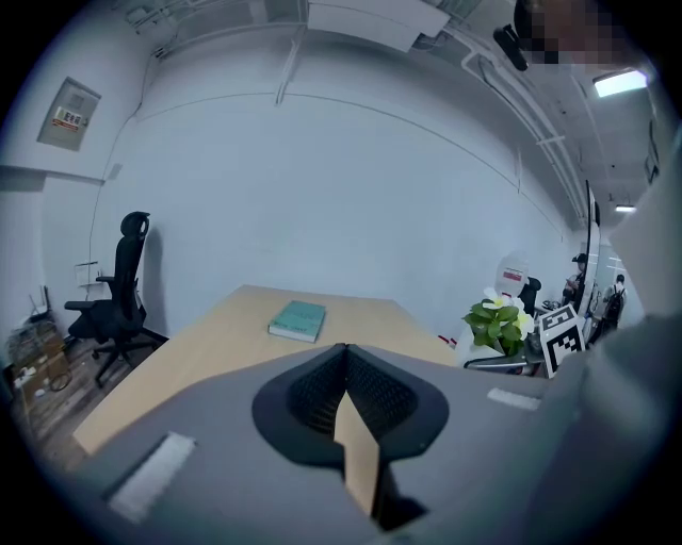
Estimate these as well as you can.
**Question:** Is pixel 273,330 less than 21 cm from the camera? Write 1 for yes and 0 for no.
**Answer:** 0

**Question:** Is pixel 348,208 or is the book the farther one from the camera? Reply in plain English.
**Answer:** For pixel 348,208 versus the book, the deeper object is pixel 348,208.

